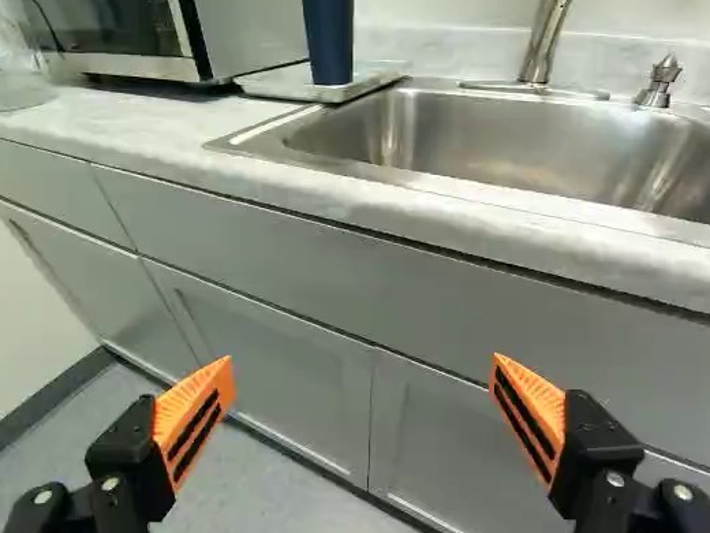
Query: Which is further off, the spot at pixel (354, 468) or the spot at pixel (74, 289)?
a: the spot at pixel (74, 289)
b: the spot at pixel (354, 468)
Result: a
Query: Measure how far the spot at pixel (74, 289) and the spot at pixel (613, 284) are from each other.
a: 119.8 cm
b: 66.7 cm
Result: a
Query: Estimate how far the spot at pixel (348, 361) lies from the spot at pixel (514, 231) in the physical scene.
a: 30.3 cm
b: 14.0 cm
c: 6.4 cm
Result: a
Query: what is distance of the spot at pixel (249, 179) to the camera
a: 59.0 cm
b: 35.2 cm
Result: b
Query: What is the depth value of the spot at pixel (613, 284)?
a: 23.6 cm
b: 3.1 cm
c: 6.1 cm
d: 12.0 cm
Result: a
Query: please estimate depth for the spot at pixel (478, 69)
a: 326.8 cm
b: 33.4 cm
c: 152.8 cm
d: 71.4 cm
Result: d
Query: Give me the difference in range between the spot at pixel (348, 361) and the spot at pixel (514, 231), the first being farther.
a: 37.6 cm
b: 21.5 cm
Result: b
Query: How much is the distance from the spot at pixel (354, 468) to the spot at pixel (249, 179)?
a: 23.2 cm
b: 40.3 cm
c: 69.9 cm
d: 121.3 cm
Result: c
